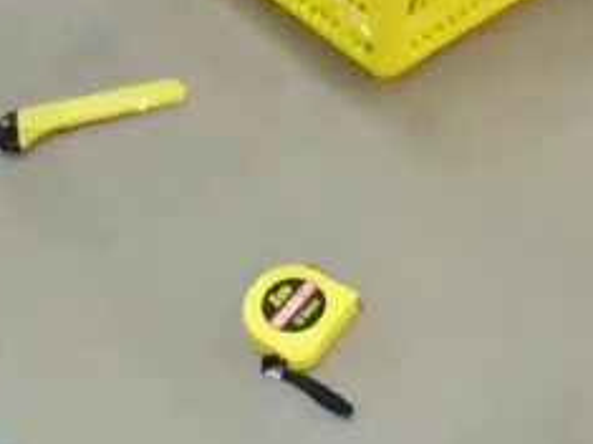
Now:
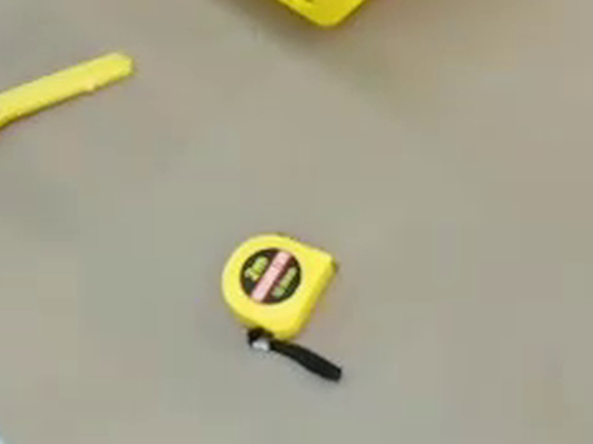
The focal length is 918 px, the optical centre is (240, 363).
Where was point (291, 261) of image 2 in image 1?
[316, 292]
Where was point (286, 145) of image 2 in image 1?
[328, 185]
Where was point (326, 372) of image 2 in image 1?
[337, 408]
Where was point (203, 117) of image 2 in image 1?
[249, 150]
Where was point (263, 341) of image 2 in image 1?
[277, 370]
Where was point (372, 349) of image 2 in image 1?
[386, 389]
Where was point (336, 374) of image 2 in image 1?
[347, 411]
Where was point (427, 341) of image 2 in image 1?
[445, 392]
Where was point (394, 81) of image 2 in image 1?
[443, 139]
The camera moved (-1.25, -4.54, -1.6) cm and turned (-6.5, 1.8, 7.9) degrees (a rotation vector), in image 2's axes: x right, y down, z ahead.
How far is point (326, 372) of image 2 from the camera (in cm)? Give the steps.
Same point in image 1: (337, 408)
Lens distortion: small
Without the rotation = (337, 408) rotated by (6.5, -1.8, -7.9) degrees = (306, 292)
Disparity in y = 292 − 372 = -80 px
Pixels from centre = 292 − 363 = -71 px
Depth = (focal length × move down − pixels from centre × move ahead) ÷ disparity = (918 × (-4.54) − (-71) × (-1.6)) ÷ (-80) = (-4167.72 − 113.6) ÷ (-80) = -4281.32 ÷ (-80) = 53.5 cm
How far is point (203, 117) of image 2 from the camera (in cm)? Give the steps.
Same point in image 1: (249, 150)
Lens distortion: too large to triangulate
Estimated depth ≈ 62.5 cm
